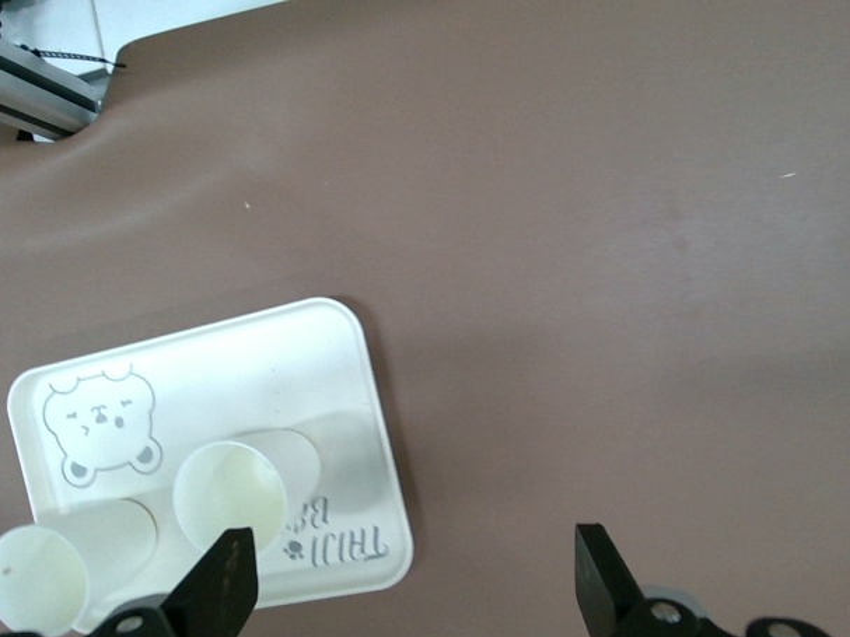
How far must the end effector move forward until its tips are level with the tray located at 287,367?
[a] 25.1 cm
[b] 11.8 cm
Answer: [a] 25.1 cm
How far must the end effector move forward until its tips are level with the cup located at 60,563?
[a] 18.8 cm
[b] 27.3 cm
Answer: [a] 18.8 cm
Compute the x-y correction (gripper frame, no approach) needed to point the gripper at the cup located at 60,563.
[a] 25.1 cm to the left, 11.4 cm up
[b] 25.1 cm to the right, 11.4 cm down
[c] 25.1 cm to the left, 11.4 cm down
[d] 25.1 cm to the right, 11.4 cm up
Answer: [c] 25.1 cm to the left, 11.4 cm down
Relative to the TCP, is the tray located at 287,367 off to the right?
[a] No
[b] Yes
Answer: [a] No
